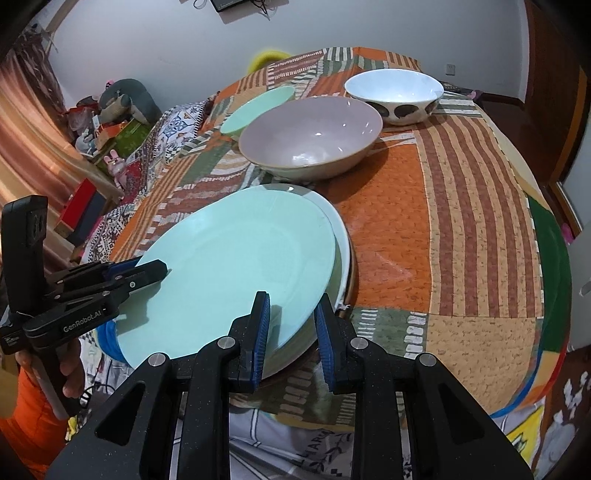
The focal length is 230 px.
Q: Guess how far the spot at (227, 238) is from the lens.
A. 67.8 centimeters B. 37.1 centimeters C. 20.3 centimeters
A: C. 20.3 centimeters
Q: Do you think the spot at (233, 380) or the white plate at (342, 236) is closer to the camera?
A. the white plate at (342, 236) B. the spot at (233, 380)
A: B. the spot at (233, 380)
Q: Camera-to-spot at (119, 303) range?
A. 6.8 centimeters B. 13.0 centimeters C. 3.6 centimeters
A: B. 13.0 centimeters
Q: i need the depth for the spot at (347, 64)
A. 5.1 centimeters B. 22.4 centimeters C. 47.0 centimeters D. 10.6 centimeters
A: C. 47.0 centimeters
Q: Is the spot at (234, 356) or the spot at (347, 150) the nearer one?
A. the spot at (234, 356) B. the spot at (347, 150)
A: A. the spot at (234, 356)
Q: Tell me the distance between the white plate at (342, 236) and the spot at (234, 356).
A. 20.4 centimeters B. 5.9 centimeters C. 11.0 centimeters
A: C. 11.0 centimeters
